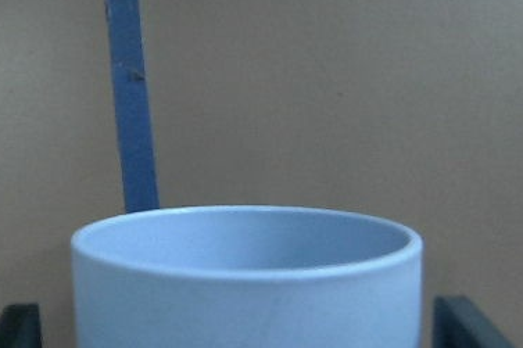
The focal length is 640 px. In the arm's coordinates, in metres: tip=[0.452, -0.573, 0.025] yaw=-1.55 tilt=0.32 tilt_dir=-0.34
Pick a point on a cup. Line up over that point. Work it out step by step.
Cup: pixel (247, 302)
Where the gripper would land: (232, 315)
Error right in the image ≈ -0.001 m
Error up in the image ≈ 0.006 m
Image right, in the arm's axes = (cos(yaw), sin(yaw)) = (cos(-1.55), sin(-1.55)) = (0.021, -1.000)
Image up, in the arm's axes = (-sin(yaw), cos(yaw)) = (1.000, 0.021)
Move = error right * image right + error up * image up = -0.001 * (0.021, -1.000) + 0.006 * (1.000, 0.021) = (0.006, 0.001) m
Target = tip + move = (0.452, -0.573) + (0.006, 0.001) = (0.458, -0.572) m
Distance to move = sqrt(0.006^2 + 0.001^2) = 0.006 m
Lined up before the move (within 0.02 m)? 0.006 < 0.02, so yes
